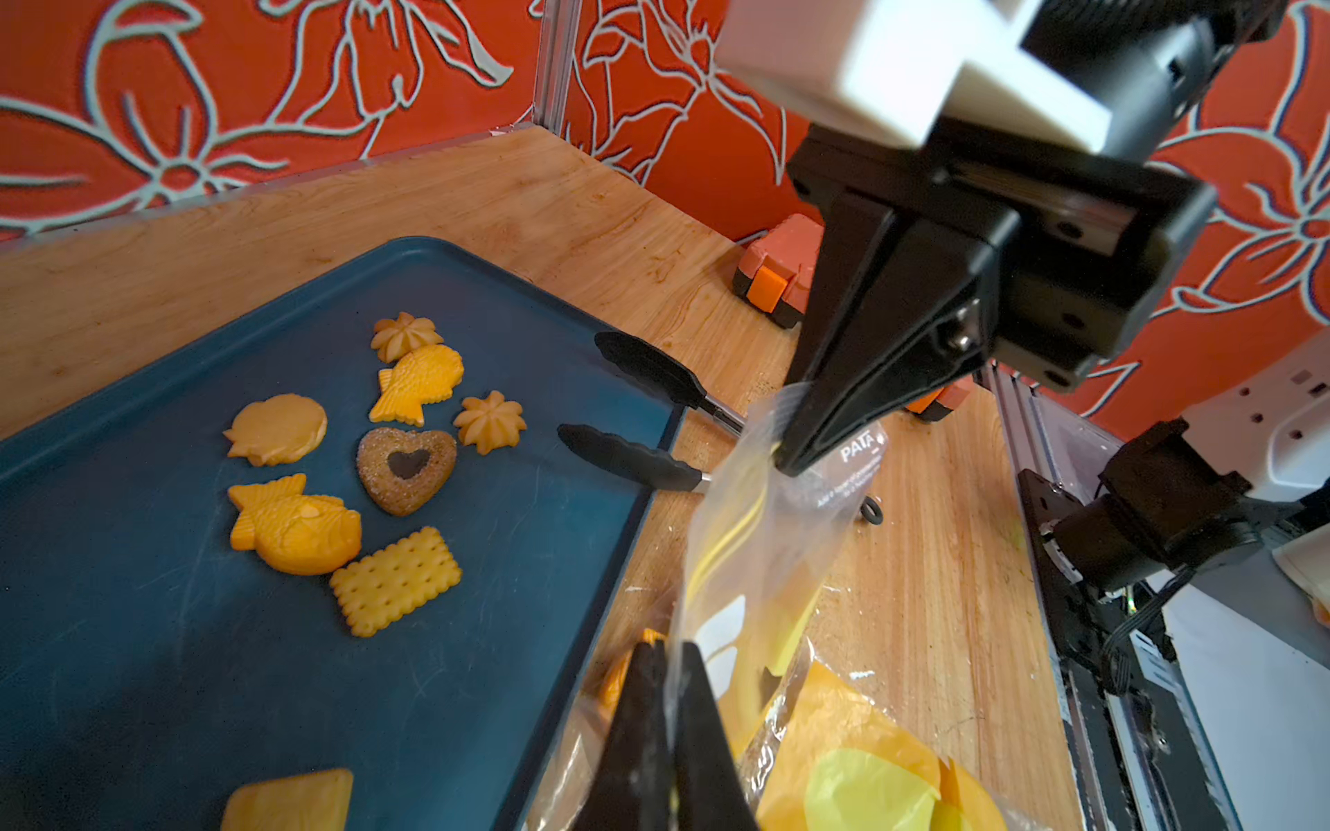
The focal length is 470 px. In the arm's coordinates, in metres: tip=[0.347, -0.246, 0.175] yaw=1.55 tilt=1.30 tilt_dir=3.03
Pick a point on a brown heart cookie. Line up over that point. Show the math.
Brown heart cookie: at (405, 466)
Spot straight below the gripper: (562, 800)
Offset right in the picture ≈ -0.111 m
Offset up in the picture ≈ 0.128 m
Picture right, in the arm's axes = (cos(yaw), sin(yaw)) = (cos(1.55), sin(1.55)) = (0.021, 1.000)
Picture up, in the arm's axes = (-sin(yaw), cos(yaw)) = (-1.000, 0.021)
Move = offset right * picture right + offset up * picture up = -0.111 * (0.021, 1.000) + 0.128 * (-1.000, 0.021) = (-0.130, -0.108) m
New position = tip + move = (0.347, -0.246) + (-0.130, -0.108) = (0.217, -0.354) m
Distance to move = sqrt((-0.130)^2 + (-0.108)^2) = 0.169 m
Already lined up (within 0.02 m)? 0.169 >= 0.02, so no
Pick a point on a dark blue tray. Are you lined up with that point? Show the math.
Dark blue tray: at (144, 683)
Spot straight below the gripper: (562, 800)
Offset right in the picture ≈ -0.164 m
Offset up in the picture ≈ 0.025 m
Picture right, in the arm's axes = (cos(yaw), sin(yaw)) = (cos(1.55), sin(1.55)) = (0.021, 1.000)
Picture up, in the arm's axes = (-sin(yaw), cos(yaw)) = (-1.000, 0.021)
Move = offset right * picture right + offset up * picture up = -0.164 * (0.021, 1.000) + 0.025 * (-1.000, 0.021) = (-0.028, -0.163) m
New position = tip + move = (0.347, -0.246) + (-0.028, -0.163) = (0.319, -0.409) m
Distance to move = sqrt((-0.028)^2 + (-0.163)^2) = 0.165 m
Lined up (within 0.02 m)? 0.165 >= 0.02, so no
